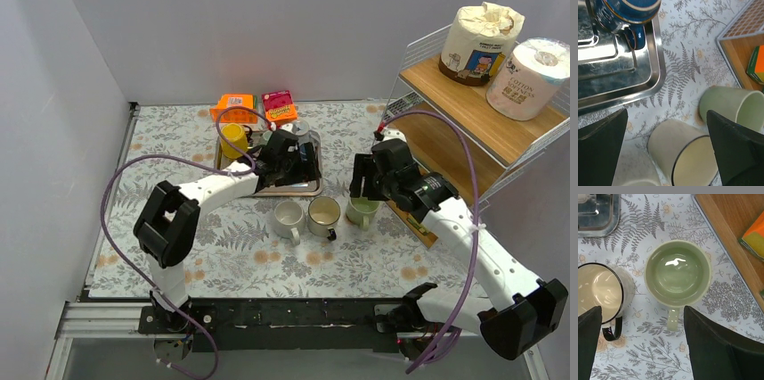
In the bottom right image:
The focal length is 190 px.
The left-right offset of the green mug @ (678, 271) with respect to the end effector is 2.3 in to the right.
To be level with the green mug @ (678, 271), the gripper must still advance 5.7 in.
